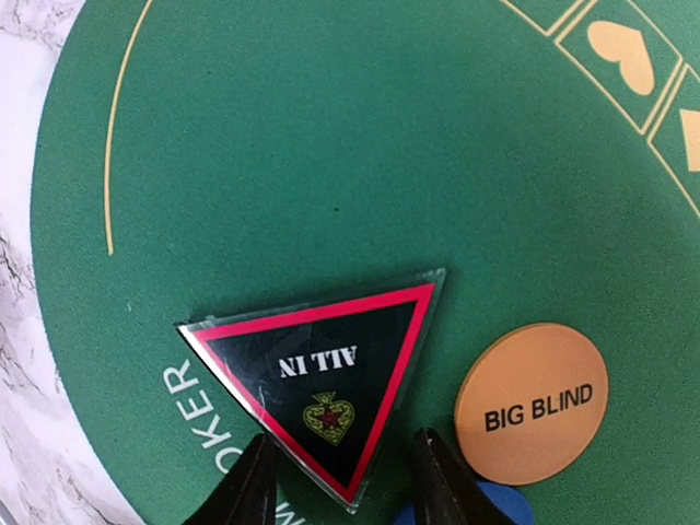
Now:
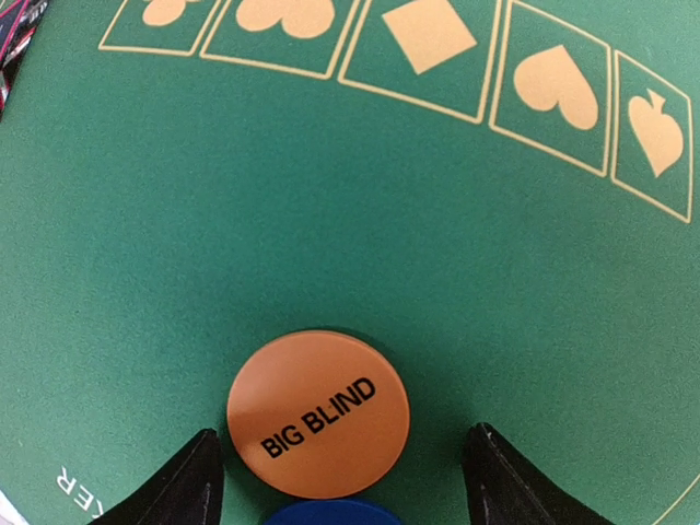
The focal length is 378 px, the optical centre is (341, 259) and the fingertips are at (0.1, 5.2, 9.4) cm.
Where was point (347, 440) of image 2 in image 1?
[551, 433]
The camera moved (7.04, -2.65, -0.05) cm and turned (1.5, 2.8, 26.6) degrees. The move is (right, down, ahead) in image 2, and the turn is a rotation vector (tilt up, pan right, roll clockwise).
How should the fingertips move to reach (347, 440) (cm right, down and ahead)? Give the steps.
In image 1: (551, 433)
Lens distortion: too large to triangulate
Estimated depth ≈ 9.1 cm
Right of the camera ≈ 0.2 cm
Down from the camera ≈ 4.7 cm
From the fingertips = (right, down, depth) − fingertips = (0.2, 4.7, 9.1) − (0.1, 5.2, 9.4) = (0.1, -0.5, -0.3) cm
Between the fingers? yes
